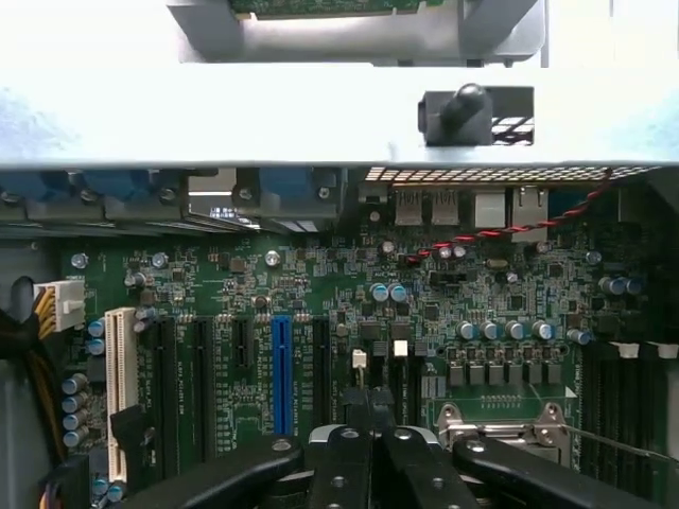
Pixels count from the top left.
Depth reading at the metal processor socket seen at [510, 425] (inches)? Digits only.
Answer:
8.6
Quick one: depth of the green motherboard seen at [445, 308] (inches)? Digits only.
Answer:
8.7
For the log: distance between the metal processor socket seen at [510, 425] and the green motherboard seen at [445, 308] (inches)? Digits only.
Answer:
2.8
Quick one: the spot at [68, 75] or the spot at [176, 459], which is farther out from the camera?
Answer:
spot at [176, 459]
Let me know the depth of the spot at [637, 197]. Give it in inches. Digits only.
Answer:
7.8
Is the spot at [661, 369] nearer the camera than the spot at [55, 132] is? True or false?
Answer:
false
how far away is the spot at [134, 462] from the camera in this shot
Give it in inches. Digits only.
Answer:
8.1
